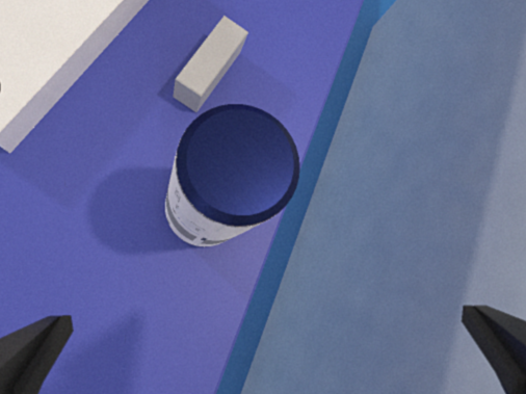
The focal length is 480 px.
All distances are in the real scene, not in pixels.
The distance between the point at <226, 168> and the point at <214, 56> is 142mm.
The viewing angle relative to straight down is 16°.
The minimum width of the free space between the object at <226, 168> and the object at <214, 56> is 41mm.
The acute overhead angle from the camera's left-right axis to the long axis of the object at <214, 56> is 58°.
